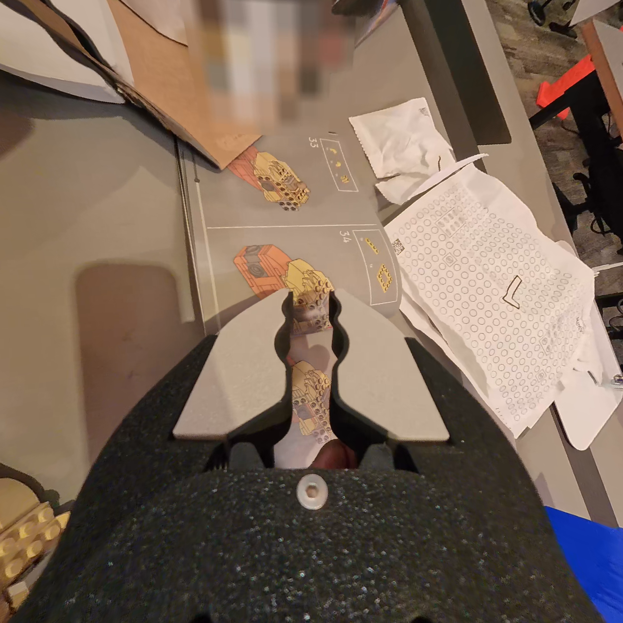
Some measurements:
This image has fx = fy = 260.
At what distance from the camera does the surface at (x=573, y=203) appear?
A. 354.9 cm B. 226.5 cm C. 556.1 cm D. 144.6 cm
B
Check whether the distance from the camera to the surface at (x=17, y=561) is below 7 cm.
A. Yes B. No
B
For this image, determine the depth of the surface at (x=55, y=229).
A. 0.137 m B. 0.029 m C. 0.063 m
A
